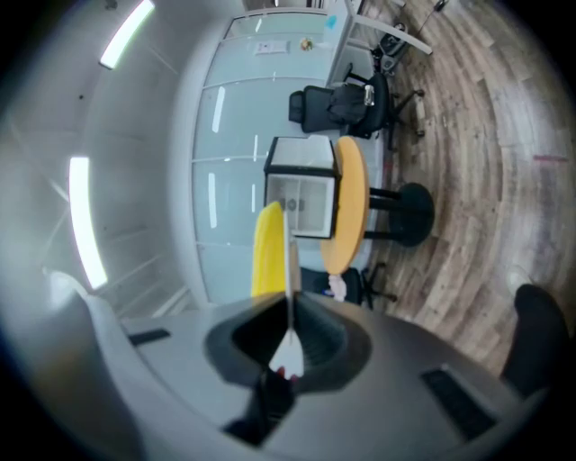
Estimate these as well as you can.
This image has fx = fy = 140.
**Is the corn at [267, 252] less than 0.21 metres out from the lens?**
Yes.

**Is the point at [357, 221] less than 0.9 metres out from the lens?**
Yes.

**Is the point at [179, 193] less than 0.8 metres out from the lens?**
No.

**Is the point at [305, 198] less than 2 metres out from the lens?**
Yes.

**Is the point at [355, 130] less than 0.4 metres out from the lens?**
No.

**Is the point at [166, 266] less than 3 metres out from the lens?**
Yes.

